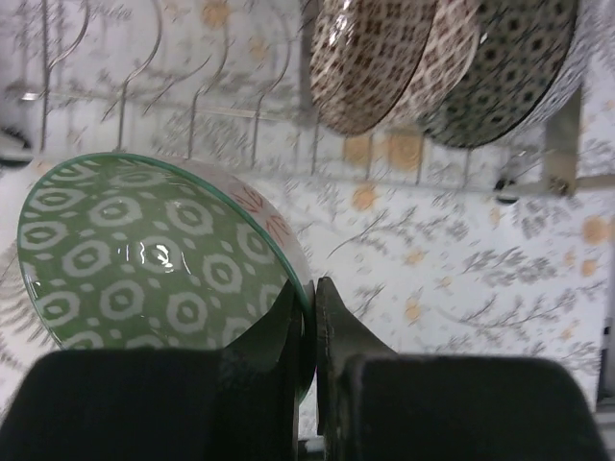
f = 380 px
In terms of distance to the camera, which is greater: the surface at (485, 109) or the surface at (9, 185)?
surface at (9, 185)

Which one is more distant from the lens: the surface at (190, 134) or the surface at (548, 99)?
surface at (190, 134)

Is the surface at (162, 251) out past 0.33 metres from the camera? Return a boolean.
False

